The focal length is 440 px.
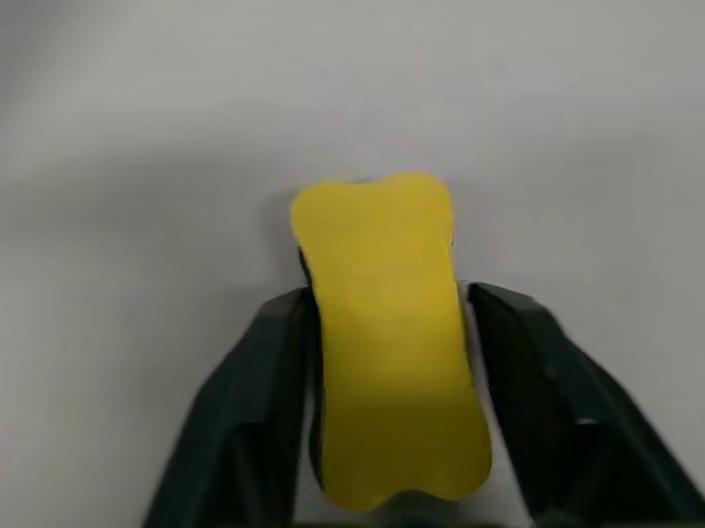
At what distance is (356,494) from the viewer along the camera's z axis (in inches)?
3.16

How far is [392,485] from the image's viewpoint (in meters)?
0.080

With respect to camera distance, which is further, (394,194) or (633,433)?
(394,194)

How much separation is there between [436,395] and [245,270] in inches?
2.12

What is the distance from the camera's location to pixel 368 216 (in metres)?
0.097

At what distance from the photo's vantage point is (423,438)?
0.271ft

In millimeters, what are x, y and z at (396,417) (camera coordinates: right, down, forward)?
(9, 30, 83)

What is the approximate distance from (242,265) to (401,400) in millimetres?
50

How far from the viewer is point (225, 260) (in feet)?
0.353

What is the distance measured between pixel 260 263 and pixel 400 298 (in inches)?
1.48

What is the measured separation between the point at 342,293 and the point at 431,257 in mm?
21

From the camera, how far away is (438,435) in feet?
0.272

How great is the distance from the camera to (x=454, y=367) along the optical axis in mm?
86

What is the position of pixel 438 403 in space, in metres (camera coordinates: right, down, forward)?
(0.018, 0.027, 0.084)

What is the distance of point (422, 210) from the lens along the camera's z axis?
98mm

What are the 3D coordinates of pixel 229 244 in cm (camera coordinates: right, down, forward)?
(-3.0, -0.5, 10.9)

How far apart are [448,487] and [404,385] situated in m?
0.020

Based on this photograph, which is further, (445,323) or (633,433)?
(445,323)

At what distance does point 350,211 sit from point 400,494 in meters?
0.064

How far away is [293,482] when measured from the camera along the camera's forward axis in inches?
3.00

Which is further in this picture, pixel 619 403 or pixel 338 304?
pixel 338 304
